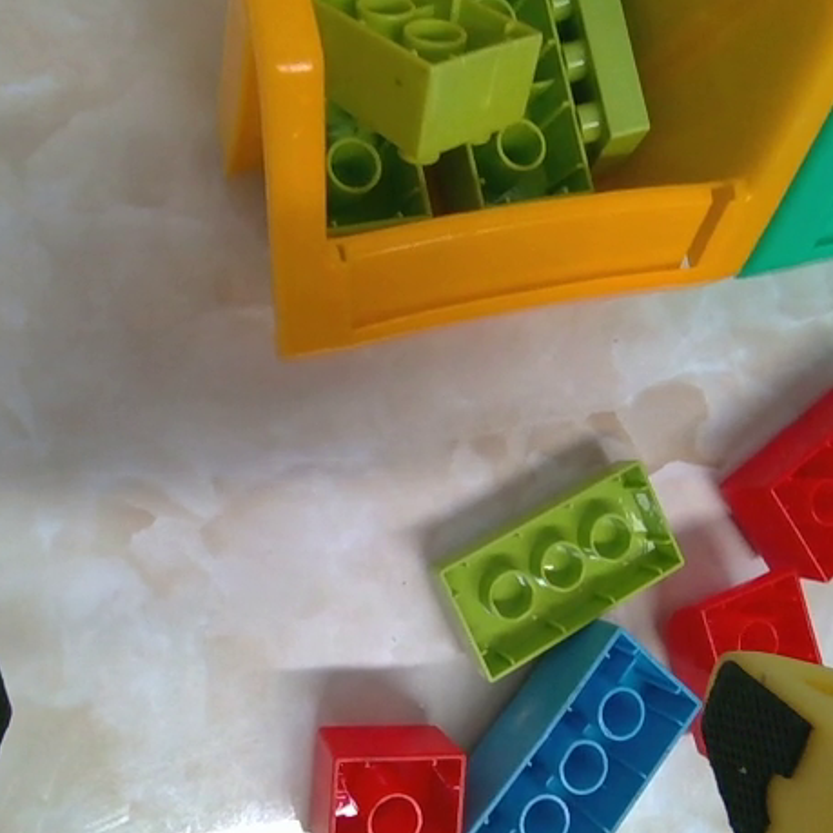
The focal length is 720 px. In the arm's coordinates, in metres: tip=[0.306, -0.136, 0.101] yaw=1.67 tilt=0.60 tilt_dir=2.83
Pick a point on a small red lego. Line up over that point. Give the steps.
Small red lego: at (387, 781)
Spot straight below the gripper: (258, 590)
Offset right in the image ≈ 0.029 m
Offset up in the image ≈ -0.043 m
Image right, in the arm's axes = (cos(yaw), sin(yaw)) = (cos(1.67), sin(1.67)) = (-0.099, 0.995)
Image up, in the arm's axes = (-sin(yaw), cos(yaw)) = (-0.995, -0.099)
Move = offset right × image right + offset up × image up = 0.029 × (-0.099, 0.995) + (-0.043) × (-0.995, -0.099) = (0.040, 0.033) m
Target = tip + move = (0.306, -0.136) + (0.040, 0.033) = (0.346, -0.103) m
Length of the move = √(0.040² + 0.033²) = 0.052 m
Lined up already (within 0.02 m)? 0.052 ≥ 0.02, so no
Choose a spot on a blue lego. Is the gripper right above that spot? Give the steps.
Blue lego: at (581, 739)
Spot straight below the gripper: (258, 590)
Offset right in the image ≈ 0.077 m
Offset up in the image ≈ -0.036 m
Image right, in the arm's axes = (cos(yaw), sin(yaw)) = (cos(1.67), sin(1.67)) = (-0.099, 0.995)
Image up, in the arm's axes = (-sin(yaw), cos(yaw)) = (-0.995, -0.099)
Move = offset right × image right + offset up × image up = 0.077 × (-0.099, 0.995) + (-0.036) × (-0.995, -0.099) = (0.028, 0.080) m
Target = tip + move = (0.306, -0.136) + (0.028, 0.080) = (0.334, -0.056) m
Length of the move = √(0.028² + 0.080²) = 0.085 m
Lined up (within 0.02 m)? 0.085 ≥ 0.02, so no
